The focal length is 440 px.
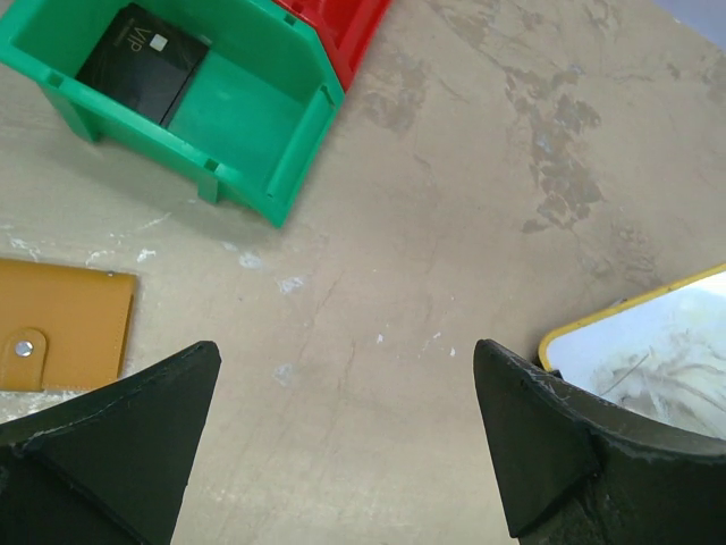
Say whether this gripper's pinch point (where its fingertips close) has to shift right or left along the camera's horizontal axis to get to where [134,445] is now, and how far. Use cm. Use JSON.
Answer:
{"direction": "left", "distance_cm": 4.2}

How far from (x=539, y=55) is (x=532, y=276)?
9.22 inches

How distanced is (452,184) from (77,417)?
370mm

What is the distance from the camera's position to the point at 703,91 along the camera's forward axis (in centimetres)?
54.8

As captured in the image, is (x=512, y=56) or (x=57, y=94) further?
(x=512, y=56)

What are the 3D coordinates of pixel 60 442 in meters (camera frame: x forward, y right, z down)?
(0.070, -0.050, 0.027)

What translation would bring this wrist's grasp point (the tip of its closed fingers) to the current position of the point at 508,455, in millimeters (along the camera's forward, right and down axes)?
(-35, 44, 21)

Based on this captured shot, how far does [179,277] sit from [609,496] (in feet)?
1.020

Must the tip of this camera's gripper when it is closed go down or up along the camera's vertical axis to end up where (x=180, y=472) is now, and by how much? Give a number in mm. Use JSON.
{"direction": "down", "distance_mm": 27}

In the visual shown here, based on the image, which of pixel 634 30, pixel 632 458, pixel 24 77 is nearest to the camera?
pixel 632 458

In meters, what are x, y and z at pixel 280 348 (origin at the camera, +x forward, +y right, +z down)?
(0.343, -0.068, 0.056)

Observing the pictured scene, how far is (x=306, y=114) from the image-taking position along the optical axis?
31.9 centimetres

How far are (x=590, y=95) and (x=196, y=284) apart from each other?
17.72 inches

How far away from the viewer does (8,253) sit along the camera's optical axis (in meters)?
0.287

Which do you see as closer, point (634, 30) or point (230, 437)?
point (230, 437)

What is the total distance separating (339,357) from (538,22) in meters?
0.404

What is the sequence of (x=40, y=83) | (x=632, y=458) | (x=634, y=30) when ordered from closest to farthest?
(x=632, y=458) < (x=40, y=83) < (x=634, y=30)

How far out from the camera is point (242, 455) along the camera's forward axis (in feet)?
1.075

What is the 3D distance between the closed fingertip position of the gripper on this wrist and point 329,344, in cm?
21.2

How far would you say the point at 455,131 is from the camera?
415mm

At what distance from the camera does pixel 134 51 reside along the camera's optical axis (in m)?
0.315

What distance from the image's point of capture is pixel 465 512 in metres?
0.389

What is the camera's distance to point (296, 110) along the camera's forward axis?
359 millimetres

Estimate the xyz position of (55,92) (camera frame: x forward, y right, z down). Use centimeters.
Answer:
(24.0, -17.3, -10.1)

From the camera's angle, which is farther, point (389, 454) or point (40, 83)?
point (389, 454)

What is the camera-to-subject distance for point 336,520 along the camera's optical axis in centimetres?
34.9

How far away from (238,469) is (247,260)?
0.156m
